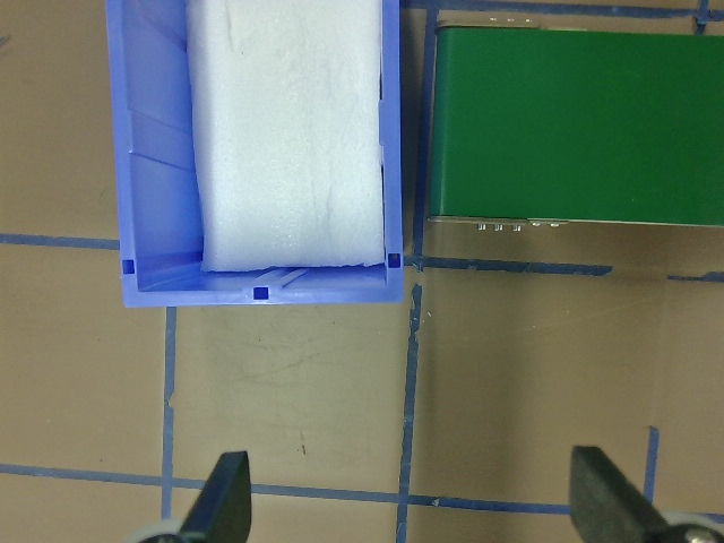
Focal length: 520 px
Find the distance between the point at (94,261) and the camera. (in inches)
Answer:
20.4 inches
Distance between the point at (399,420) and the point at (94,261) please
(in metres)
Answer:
0.341 metres
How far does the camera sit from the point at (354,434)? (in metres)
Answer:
0.523 metres
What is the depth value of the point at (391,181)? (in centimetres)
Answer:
36.6 centimetres
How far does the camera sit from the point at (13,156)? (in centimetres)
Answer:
51.3 centimetres
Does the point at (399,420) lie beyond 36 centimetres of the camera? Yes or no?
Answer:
yes
